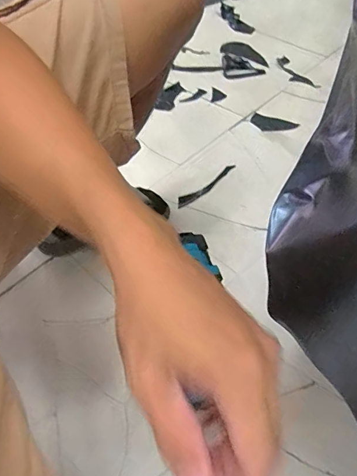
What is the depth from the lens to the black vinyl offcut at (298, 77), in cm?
141.3
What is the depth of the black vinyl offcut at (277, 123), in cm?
117.6
